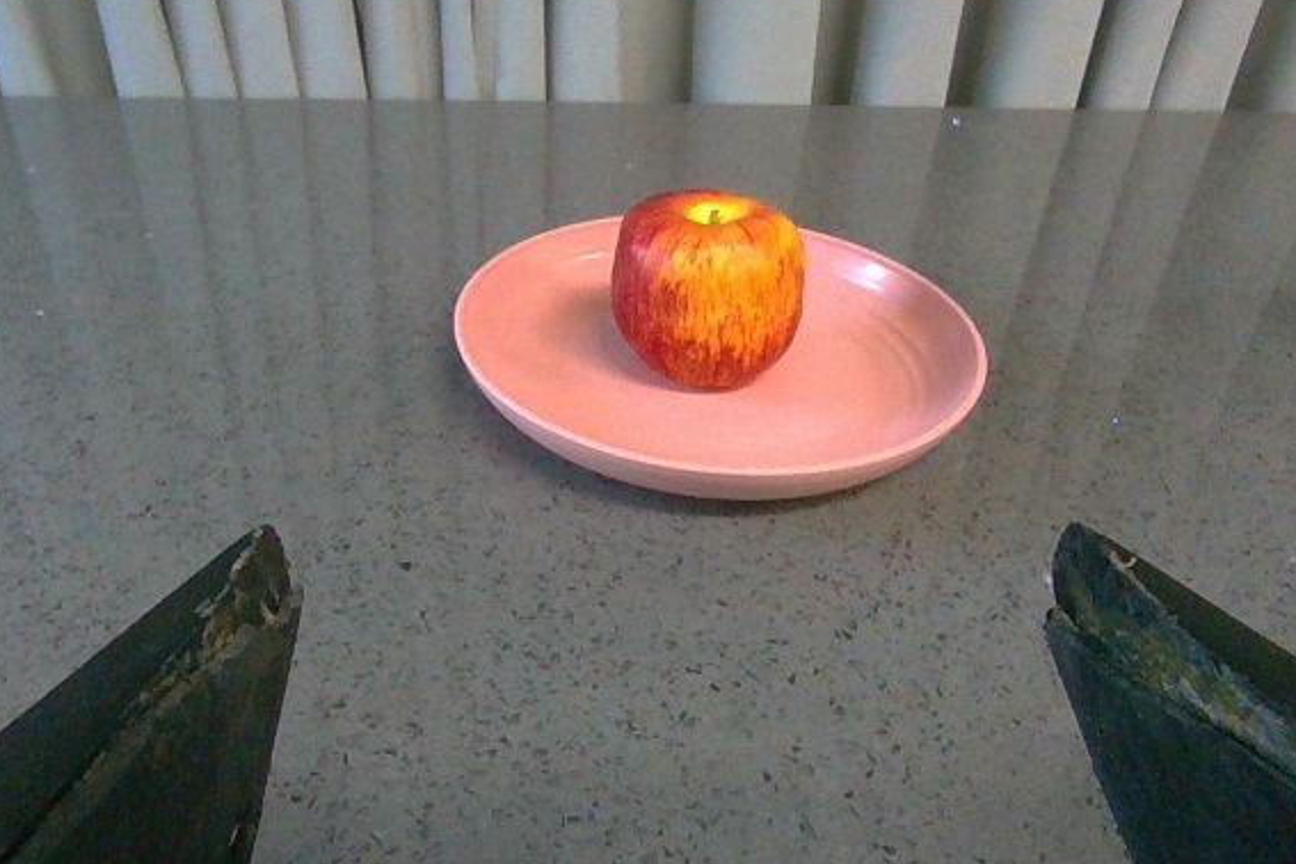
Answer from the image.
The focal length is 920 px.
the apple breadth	2.7 inches
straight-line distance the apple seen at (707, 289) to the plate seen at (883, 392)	3.3 inches
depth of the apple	12.1 inches
